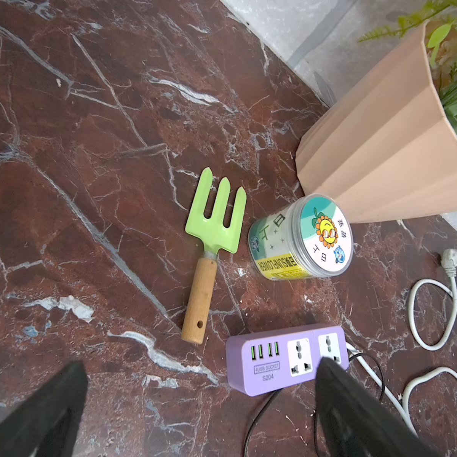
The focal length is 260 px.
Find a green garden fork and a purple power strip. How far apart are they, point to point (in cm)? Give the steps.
Green garden fork: at (221, 237), depth ≈ 30.5 cm
Purple power strip: at (259, 372), depth ≈ 26.2 cm
Difference in the image plane ≈ 13.2 cm
Depth difference = 30.5 - 26.2 = 4.3 cm
Distance = √(difference in the image plane² + depth difference²) = √(13.2² + 4.3²) = 13.9 cm
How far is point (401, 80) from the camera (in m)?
0.250
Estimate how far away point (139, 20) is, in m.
0.331
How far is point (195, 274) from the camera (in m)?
0.274
